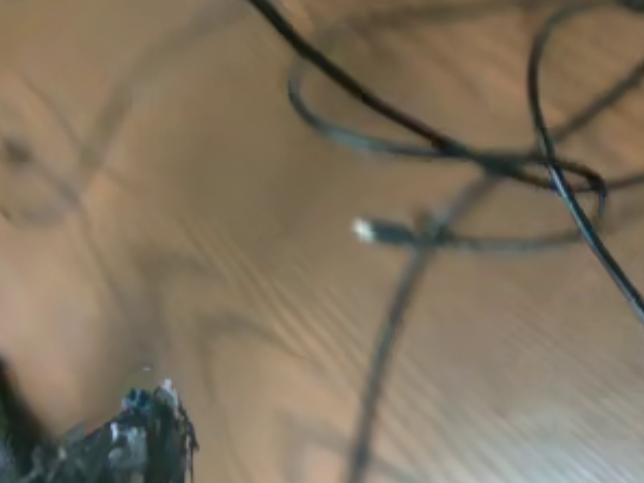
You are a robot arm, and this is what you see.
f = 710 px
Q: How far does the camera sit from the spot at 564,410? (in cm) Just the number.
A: 30.2
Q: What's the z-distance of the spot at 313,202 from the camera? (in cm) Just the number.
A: 45.3
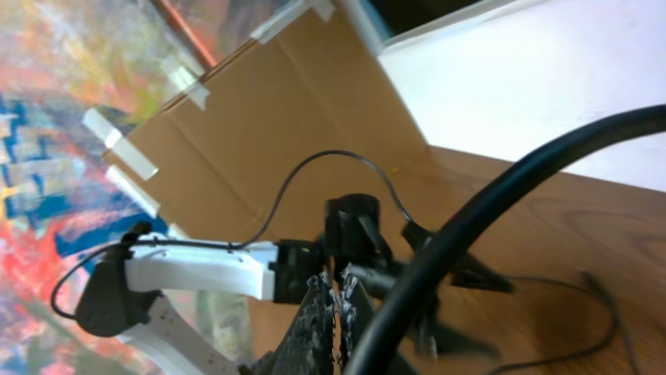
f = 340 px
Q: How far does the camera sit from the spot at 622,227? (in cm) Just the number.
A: 53.3
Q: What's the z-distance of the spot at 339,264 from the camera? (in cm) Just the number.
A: 41.3
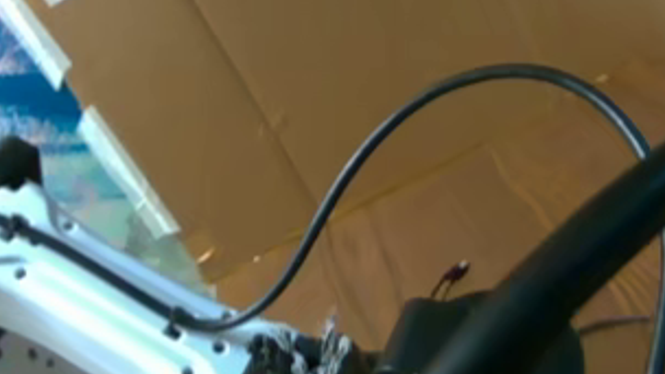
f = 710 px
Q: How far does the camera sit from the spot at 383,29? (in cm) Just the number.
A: 98.0
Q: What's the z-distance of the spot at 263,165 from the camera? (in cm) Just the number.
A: 104.4
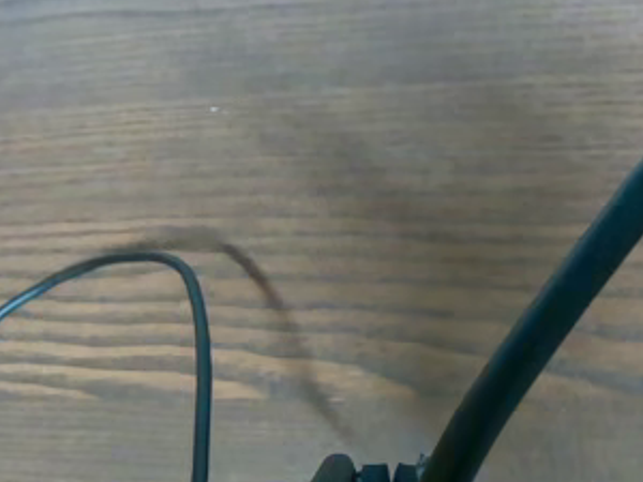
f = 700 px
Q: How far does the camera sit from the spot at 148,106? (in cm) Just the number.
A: 34.6
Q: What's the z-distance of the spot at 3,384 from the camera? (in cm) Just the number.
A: 31.2
